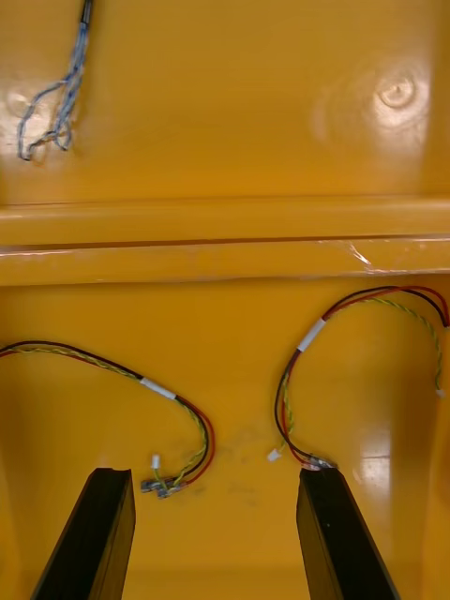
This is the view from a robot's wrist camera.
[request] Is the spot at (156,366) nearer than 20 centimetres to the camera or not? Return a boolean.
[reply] False
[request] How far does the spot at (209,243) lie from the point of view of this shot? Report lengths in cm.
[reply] 16 centimetres
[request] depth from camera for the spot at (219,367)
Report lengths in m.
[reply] 0.24 metres
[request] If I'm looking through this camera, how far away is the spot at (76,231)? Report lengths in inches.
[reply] 6 inches
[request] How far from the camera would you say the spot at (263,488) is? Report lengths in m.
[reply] 0.26 metres
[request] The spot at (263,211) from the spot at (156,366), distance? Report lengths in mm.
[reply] 129 millimetres
